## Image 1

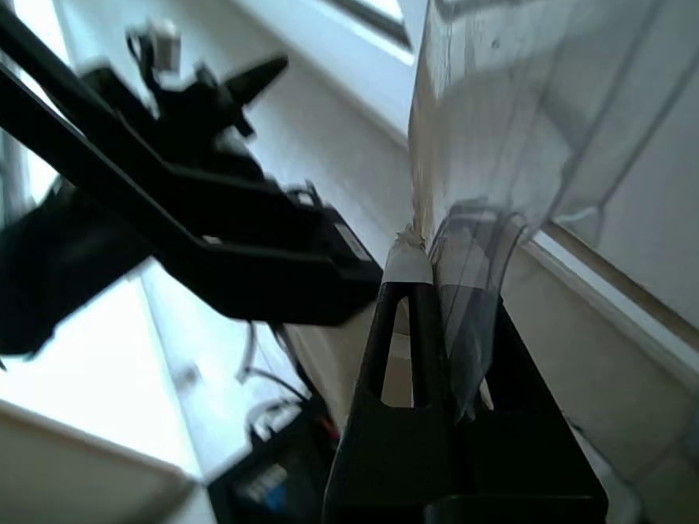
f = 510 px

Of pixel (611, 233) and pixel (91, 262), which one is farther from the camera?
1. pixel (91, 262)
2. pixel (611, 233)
2

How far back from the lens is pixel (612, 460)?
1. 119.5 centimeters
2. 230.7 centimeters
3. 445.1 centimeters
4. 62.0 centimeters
1

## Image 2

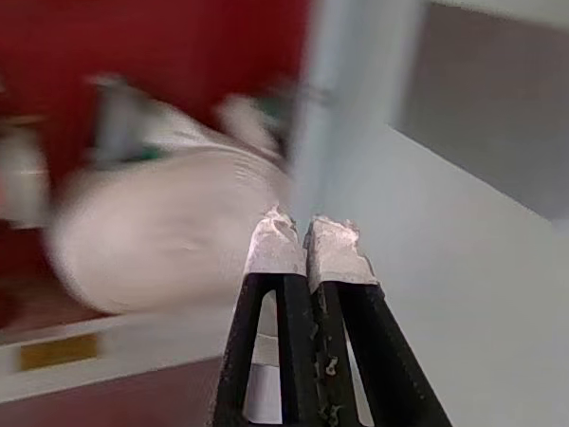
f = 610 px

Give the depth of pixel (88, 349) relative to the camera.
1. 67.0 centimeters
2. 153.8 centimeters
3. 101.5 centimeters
1

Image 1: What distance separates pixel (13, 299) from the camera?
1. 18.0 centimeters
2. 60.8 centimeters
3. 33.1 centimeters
2

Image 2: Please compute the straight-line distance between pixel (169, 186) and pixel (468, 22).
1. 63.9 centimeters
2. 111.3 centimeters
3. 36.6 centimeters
3

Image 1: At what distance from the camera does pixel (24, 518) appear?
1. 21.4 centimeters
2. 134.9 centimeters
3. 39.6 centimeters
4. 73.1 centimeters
2

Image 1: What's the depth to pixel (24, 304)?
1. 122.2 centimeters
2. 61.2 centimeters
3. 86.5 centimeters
2

